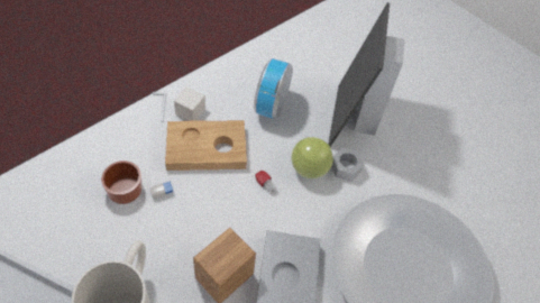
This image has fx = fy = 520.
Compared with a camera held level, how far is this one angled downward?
55 degrees
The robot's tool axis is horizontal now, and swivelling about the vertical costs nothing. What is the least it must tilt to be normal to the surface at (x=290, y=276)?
89 degrees
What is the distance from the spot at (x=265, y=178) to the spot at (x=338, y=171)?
3.9 inches
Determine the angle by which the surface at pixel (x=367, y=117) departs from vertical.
0 degrees
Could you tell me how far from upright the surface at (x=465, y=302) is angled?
72 degrees
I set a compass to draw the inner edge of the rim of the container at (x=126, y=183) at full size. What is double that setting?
1.8 inches
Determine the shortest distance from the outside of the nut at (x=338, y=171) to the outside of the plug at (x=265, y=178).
3.4 inches
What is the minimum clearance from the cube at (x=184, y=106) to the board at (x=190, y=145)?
0.3 inches
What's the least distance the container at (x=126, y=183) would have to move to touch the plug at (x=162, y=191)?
0.4 inches
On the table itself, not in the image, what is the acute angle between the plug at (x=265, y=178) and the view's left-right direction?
51 degrees
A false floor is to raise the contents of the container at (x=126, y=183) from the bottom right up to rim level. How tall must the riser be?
1.1 inches
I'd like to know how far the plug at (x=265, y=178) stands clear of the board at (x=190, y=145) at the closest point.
0.7 inches
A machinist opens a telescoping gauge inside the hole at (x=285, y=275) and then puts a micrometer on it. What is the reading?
1.3 inches
